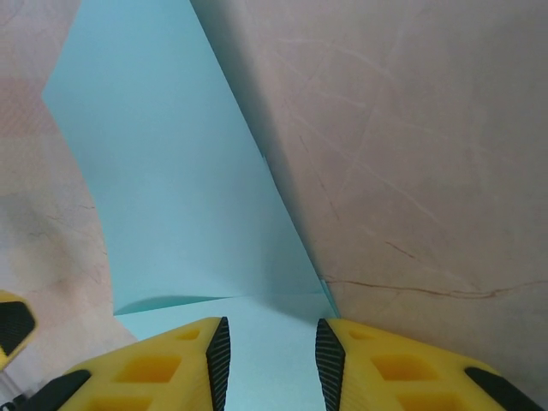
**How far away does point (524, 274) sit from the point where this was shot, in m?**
0.061 m

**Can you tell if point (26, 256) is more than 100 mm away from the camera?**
Yes

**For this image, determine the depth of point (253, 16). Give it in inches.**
3.1 in

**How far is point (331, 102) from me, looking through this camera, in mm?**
74 mm

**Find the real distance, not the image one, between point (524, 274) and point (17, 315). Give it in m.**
0.199 m

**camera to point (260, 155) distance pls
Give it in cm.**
8.8 cm

